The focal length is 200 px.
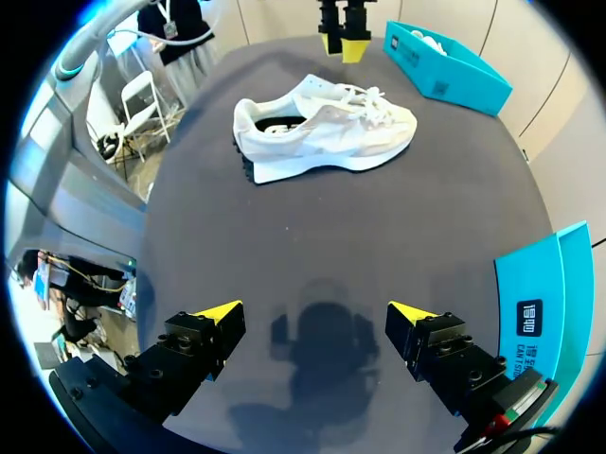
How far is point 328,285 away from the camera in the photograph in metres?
0.243

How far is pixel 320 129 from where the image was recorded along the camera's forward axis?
0.215 metres

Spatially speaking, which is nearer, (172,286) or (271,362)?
(271,362)

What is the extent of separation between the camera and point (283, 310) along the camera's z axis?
23.5cm

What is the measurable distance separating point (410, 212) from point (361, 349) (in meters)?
0.201

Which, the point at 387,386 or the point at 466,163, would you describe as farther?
the point at 466,163

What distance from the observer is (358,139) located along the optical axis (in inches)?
9.64

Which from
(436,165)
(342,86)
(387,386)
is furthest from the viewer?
(436,165)

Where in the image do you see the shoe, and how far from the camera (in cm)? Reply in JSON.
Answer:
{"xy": [327, 131], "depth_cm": 22.0}

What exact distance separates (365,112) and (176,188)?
35.1 centimetres

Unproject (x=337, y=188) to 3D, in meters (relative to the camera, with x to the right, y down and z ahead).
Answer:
(0.031, -0.064, 0.285)

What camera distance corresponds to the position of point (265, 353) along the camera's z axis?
218 millimetres

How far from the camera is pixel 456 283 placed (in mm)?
230

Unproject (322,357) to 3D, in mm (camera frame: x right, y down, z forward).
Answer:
(8, 157, 214)

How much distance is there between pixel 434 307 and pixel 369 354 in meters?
0.106

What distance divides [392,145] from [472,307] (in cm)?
27.5

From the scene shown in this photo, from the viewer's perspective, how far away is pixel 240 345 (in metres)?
0.222

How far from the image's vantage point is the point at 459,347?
60mm
